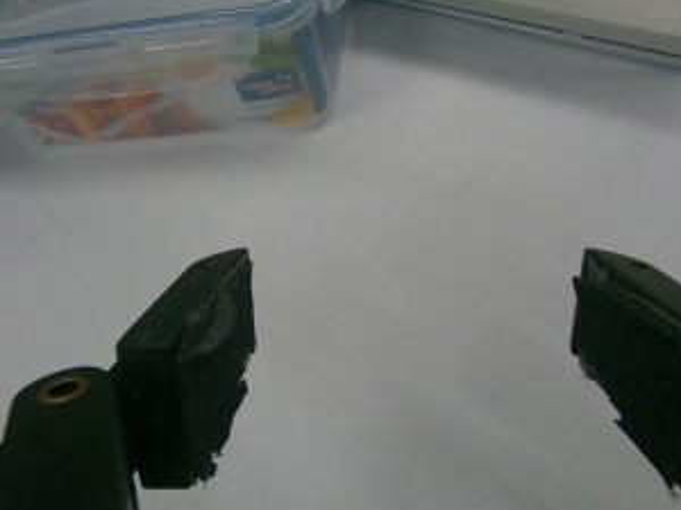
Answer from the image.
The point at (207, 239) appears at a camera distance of 23 centimetres.
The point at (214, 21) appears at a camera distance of 20 centimetres.
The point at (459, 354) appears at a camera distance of 17 centimetres.
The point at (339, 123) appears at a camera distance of 25 centimetres.
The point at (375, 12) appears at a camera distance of 30 centimetres.
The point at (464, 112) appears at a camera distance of 24 centimetres.
